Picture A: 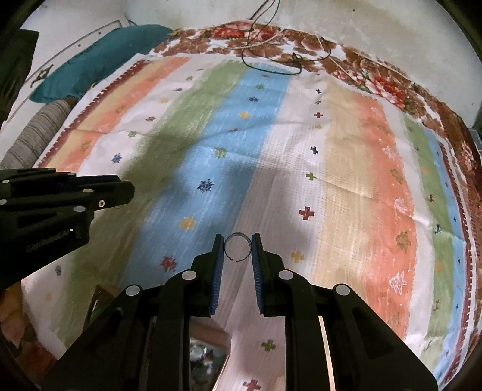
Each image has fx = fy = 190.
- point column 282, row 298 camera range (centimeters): 6.5
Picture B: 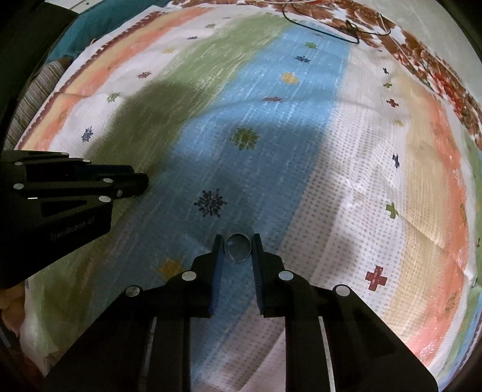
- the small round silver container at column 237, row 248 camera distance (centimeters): 12.2
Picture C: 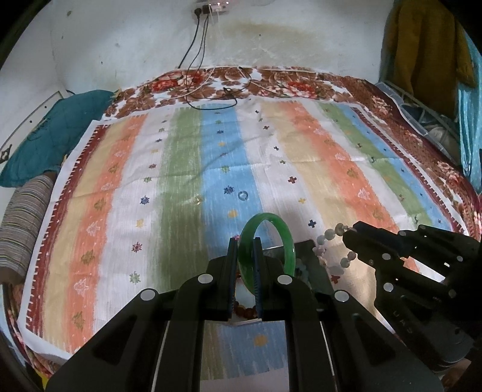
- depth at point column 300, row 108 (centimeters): 66.3
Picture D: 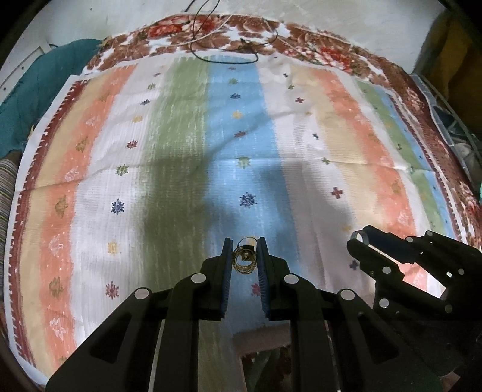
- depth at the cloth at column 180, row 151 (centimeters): 26.9
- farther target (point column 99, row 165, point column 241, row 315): point column 99, row 165
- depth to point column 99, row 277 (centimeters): 17.1
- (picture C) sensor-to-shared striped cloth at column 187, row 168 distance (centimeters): 42.6
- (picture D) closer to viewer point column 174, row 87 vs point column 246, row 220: point column 246, row 220
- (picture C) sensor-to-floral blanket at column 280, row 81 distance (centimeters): 77.6
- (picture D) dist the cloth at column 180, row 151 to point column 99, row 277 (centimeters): 22.3
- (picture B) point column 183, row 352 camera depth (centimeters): 3.9
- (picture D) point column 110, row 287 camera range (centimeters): 16.9
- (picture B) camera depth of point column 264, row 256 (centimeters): 9.2
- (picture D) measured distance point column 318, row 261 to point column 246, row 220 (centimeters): 11.2
